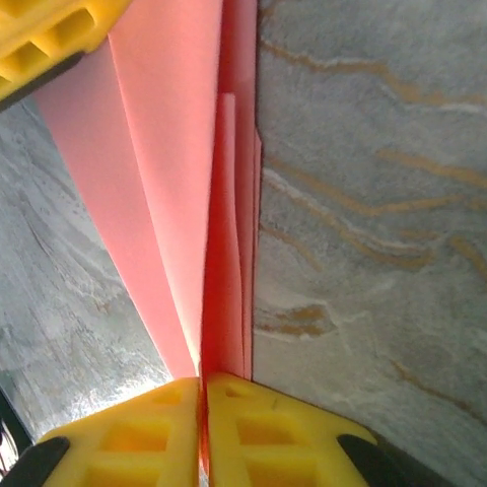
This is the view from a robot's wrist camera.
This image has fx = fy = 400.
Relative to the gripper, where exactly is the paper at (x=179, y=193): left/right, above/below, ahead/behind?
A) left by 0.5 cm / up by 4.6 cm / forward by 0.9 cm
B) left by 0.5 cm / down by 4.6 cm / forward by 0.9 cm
A

